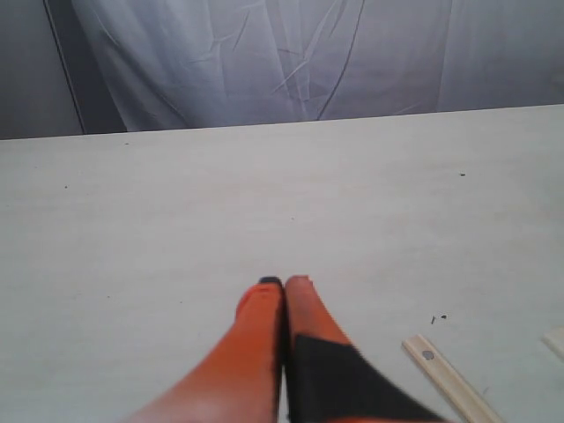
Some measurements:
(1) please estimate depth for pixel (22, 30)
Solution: 0.852 m.
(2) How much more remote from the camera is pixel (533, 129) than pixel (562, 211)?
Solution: 0.170 m.
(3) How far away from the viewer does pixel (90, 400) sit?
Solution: 0.299 m.
